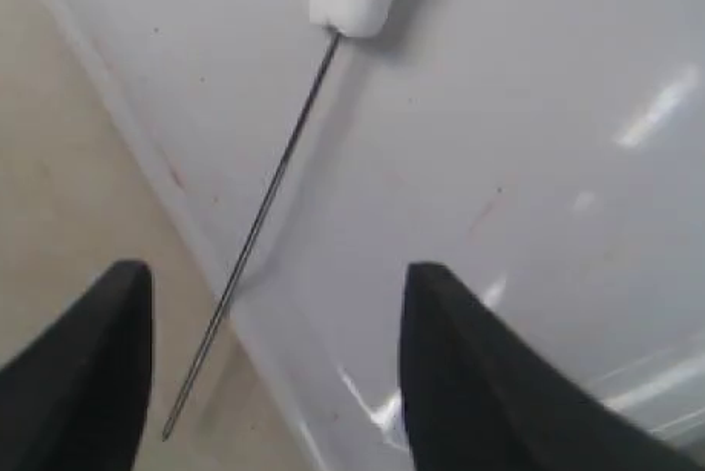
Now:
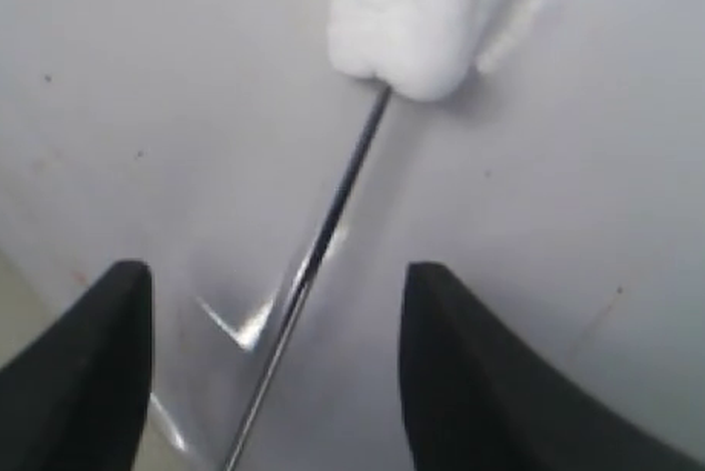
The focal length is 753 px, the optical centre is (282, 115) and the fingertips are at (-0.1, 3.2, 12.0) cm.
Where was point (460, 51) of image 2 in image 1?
[373, 3]
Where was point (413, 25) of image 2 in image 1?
out of view
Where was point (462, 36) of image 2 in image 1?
out of view
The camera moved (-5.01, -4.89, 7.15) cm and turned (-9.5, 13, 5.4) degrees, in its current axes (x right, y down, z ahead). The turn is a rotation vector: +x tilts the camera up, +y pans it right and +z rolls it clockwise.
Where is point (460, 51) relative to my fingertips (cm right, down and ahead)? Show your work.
In image 1: (373, 3)
Lens distortion: small
With the camera's turn undone = (373, 3) rotated by (9.5, -13, -5.4) degrees = (184, -130)
Disparity in x = 184 - 460 = -276 px
Pixels from centre = 184 - 282 = -98 px
Depth = (focal length * move right - pixels from centre * move ahead) / disparity = (753 * (-5.01) - (-98) * 7.15) / (-276) = (-3772.53 - (-700.7)) / (-276) = -3071.83 / (-276) = 11.1 cm
Right of the camera = (x - centre x) * depth / focal length = (460 - 282) * 11.1 / 753 = 2.6 cm
Down from the camera = (y - centre y) * depth / focal length = (51 - 115) * 11.1 / 753 = -0.9 cm
From the fingertips = (right, down, depth) - fingertips = (2.6, -0.9, 11.1) - (-0.1, 3.2, 12.0) = (2.7, -4.1, -0.9) cm
Between the fingers? no
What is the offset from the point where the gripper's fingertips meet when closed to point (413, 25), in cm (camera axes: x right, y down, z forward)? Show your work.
In image 1: out of view, so can't triangulate
Estimated depth ≈ 11.1 cm
Right of the camera = (x - centre x) * depth / focal length = (413 - 282) * 11.1 / 753 = 1.9 cm
Down from the camera = (y - centre y) * depth / focal length = (25 - 115) * 11.1 / 753 = -1.3 cm
From the fingertips = (right, down, depth) - fingertips = (1.9, -1.3, 11.1) - (-0.1, 3.2, 12.0) = (2.0, -4.5, -0.9) cm
Between the fingers? no
